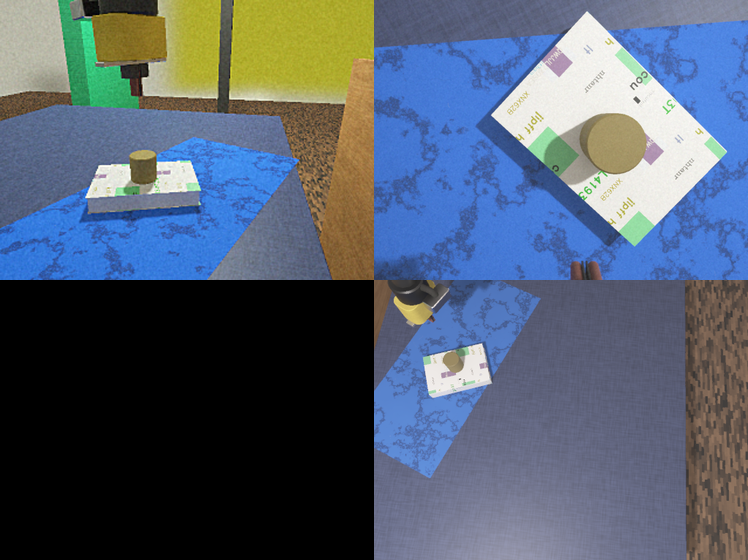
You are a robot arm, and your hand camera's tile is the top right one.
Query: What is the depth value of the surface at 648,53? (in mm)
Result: approximately 284 mm
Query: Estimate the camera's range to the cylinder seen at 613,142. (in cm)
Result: approximately 21.5 cm
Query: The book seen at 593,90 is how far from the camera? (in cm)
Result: approximately 25.7 cm
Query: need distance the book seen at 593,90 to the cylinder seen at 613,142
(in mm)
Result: approximately 64 mm
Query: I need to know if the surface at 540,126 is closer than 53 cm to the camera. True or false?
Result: true
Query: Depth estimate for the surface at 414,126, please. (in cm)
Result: approximately 28.2 cm
